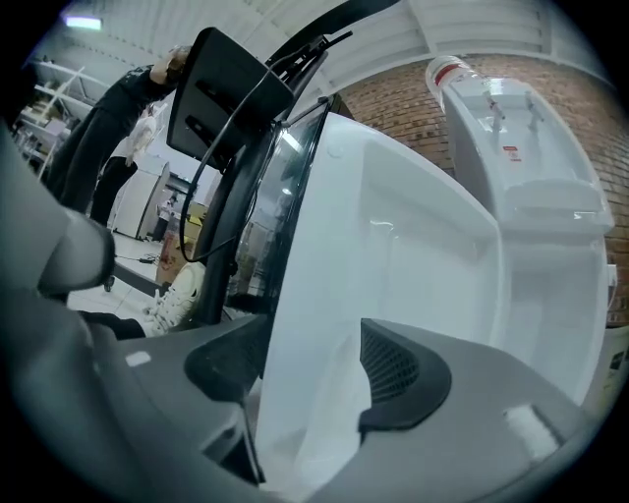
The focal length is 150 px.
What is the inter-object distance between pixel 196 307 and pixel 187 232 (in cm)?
67.3

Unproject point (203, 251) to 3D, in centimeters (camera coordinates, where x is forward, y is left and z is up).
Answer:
(38.3, 33.2, -1.0)

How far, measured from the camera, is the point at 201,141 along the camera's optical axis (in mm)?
342

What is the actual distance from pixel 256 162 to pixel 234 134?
14.6 cm

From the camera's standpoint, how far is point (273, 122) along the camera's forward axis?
0.951ft

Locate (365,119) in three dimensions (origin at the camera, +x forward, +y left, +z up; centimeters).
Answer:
(88.5, -38.0, 97.4)

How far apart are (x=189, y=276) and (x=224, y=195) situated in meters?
0.29

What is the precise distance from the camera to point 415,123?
626 mm

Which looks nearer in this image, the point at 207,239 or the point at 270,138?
the point at 270,138

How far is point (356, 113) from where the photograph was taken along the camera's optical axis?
0.97 meters

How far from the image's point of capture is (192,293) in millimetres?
248

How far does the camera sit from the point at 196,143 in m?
0.35

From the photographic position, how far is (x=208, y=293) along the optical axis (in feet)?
0.82

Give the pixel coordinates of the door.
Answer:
(394, 245)

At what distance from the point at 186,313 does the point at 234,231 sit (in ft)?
0.67

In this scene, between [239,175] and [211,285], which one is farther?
[239,175]

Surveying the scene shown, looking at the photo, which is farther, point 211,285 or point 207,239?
point 207,239

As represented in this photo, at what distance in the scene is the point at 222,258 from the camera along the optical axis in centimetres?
26.3
